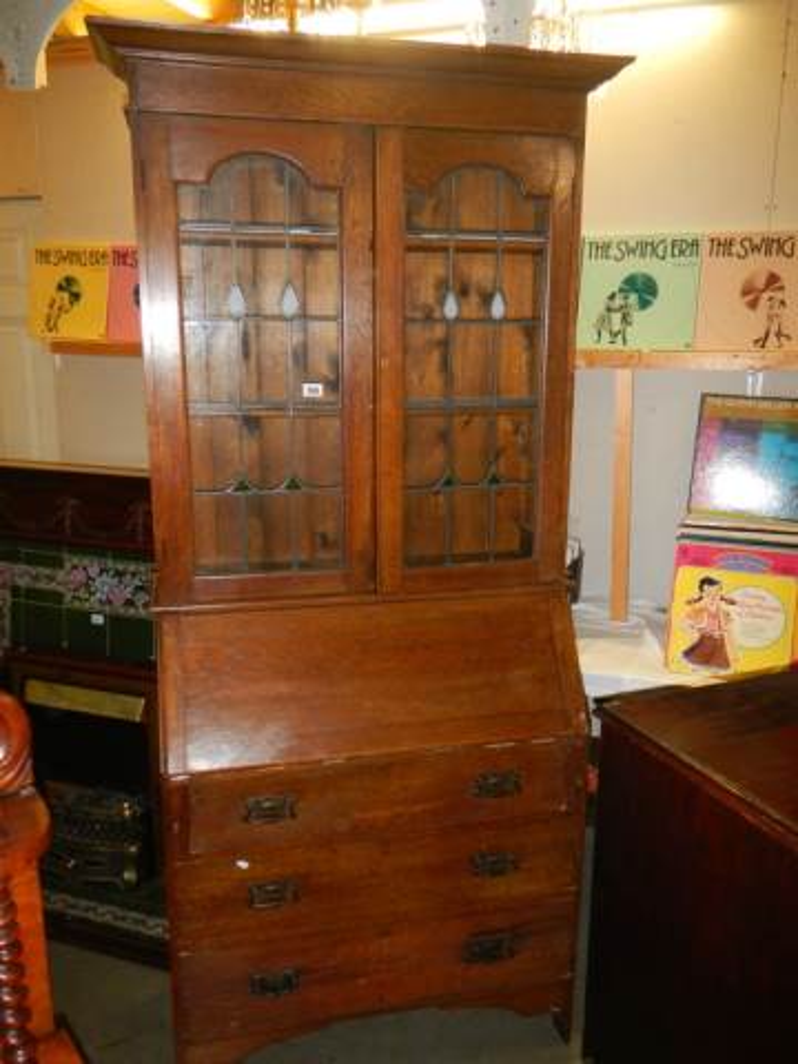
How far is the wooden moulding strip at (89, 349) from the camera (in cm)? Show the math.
Edge pixels: (49, 348), (141, 349)
Real span ≈ 27.9 cm
Span in the image = √((141 - 49)² + (349 - 348)²) = 92 px
Focal length ≈ 840 px
Depth = focal length × real span / span in the image = 840 × 27.9 / 92 = 254.7 cm
